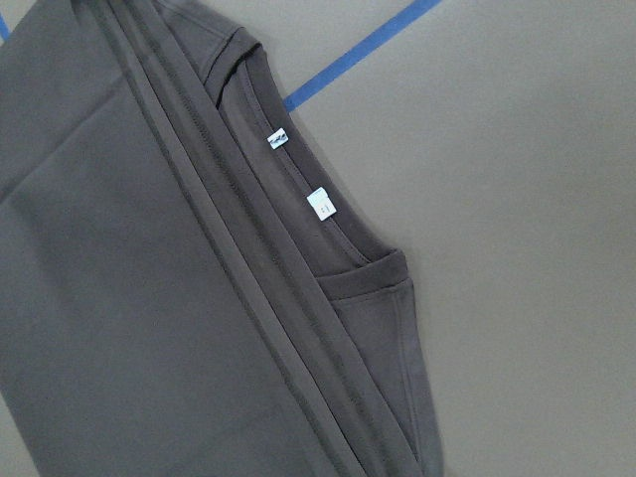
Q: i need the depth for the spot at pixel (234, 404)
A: About 32.9cm
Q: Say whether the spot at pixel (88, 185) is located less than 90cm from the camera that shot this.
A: Yes
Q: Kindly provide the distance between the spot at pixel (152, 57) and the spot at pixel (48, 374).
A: About 27.6cm
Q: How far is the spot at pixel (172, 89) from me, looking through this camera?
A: About 33.3cm
